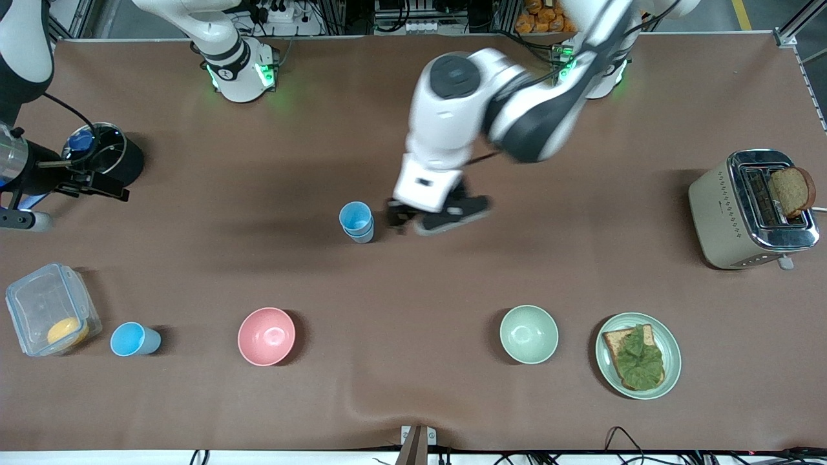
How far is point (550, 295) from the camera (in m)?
1.059
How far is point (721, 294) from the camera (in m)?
1.055
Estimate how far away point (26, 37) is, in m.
0.472
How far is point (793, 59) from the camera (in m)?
1.302
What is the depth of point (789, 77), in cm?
128.2
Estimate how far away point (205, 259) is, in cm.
111.3
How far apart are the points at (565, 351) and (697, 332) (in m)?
0.326
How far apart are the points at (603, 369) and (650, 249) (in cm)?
34.0
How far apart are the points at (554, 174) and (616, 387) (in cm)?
55.6
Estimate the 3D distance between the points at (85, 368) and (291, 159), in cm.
71.6
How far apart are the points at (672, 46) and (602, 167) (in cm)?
51.0
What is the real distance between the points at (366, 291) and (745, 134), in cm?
116.2
